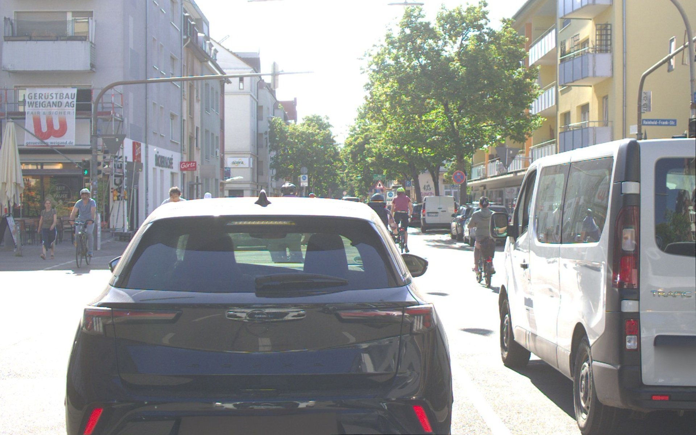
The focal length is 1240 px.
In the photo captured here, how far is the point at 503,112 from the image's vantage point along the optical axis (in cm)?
5403

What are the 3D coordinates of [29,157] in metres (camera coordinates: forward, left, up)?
(42.39, 10.80, 1.88)

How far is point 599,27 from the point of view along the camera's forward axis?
171ft

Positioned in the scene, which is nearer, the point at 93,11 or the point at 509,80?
the point at 93,11

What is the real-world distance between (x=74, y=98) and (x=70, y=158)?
3257mm

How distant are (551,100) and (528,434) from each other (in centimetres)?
5703

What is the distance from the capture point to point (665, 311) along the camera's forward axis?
7.28 meters

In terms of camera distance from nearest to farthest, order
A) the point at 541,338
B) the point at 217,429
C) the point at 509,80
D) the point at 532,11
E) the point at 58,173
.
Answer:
the point at 217,429 → the point at 541,338 → the point at 58,173 → the point at 509,80 → the point at 532,11

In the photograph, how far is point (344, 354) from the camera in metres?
5.28

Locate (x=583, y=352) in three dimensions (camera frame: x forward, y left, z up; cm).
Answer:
(837, -160, -94)

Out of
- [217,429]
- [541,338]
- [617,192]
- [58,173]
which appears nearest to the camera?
[217,429]

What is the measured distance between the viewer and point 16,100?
154 ft

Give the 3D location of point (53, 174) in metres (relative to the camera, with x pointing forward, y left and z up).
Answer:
(46.91, 11.02, 1.45)

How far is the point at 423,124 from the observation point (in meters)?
60.0

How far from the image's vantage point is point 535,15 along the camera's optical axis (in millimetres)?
69759

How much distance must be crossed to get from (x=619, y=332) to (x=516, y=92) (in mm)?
46933

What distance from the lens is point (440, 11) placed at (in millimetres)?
57201

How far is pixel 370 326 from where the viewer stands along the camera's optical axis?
537cm

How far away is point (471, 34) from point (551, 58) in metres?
10.5

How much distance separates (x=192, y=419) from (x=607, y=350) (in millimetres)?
3302

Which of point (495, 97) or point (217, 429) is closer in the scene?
point (217, 429)

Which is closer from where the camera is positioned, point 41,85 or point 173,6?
point 41,85

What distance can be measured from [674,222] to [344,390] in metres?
2.88
